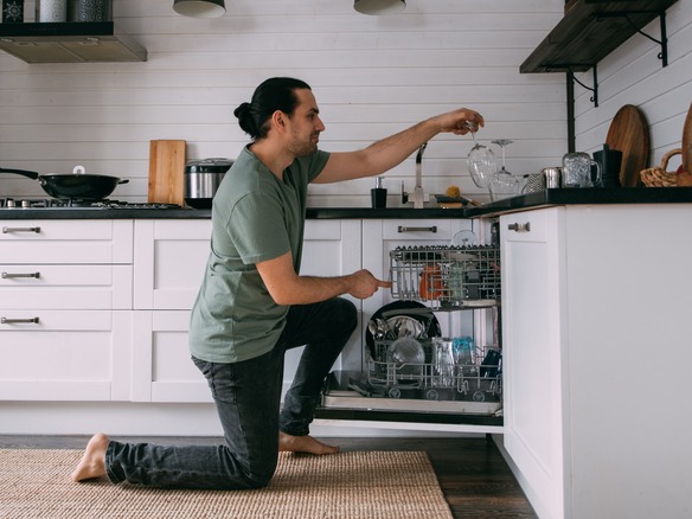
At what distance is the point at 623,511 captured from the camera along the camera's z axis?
1359mm

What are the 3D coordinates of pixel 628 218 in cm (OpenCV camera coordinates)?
(65, -9, 137)

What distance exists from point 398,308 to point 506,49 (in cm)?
161

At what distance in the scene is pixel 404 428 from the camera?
76.8 inches

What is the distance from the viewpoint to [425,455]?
2.21m

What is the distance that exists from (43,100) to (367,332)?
2.20 m

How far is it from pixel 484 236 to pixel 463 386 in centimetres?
62

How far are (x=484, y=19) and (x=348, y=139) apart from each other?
925mm

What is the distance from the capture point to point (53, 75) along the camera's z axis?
3.15 m

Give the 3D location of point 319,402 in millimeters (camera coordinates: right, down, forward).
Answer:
(-94, 500, 2079)

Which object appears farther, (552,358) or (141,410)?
(141,410)

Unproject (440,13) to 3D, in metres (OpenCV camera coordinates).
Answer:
(0.48, -1.26, 3.06)

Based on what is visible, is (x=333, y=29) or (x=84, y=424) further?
(x=333, y=29)

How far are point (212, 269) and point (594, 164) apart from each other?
120 cm

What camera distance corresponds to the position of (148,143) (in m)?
3.12

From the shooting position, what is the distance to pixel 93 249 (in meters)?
2.43

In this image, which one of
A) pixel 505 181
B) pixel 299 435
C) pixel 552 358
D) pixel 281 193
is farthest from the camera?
pixel 505 181

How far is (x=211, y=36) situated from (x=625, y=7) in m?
1.96

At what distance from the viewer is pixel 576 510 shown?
4.48ft

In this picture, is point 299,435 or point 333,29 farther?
point 333,29

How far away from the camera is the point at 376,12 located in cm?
278

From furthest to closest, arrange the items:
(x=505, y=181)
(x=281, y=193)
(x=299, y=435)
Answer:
(x=505, y=181)
(x=299, y=435)
(x=281, y=193)

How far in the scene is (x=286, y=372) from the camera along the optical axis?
242cm
